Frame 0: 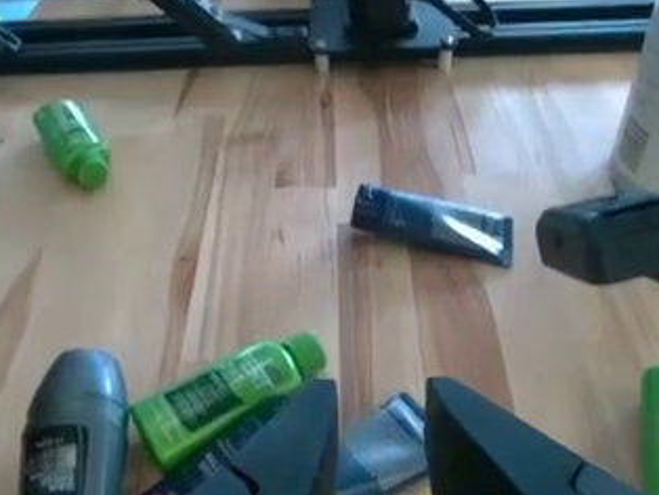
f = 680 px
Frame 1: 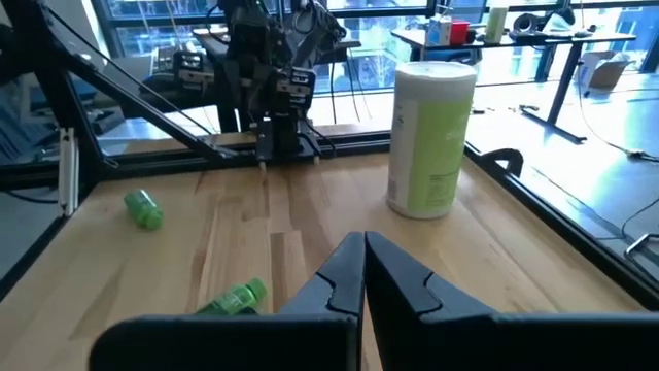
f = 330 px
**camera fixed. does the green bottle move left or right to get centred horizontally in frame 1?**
right

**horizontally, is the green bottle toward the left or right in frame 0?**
left

